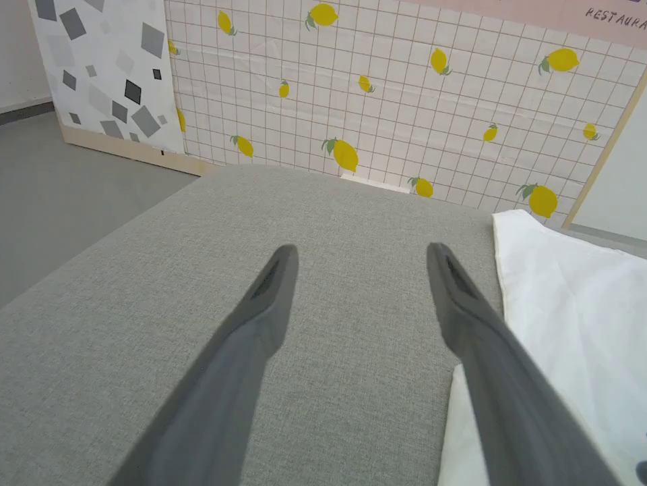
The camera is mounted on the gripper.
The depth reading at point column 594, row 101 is 72.9 cm.
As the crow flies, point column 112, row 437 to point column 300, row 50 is 93.6 cm.
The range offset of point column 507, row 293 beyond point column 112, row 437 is 10.3 cm.
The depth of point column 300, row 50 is 88.5 cm.
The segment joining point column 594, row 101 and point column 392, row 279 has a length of 80.9 cm.
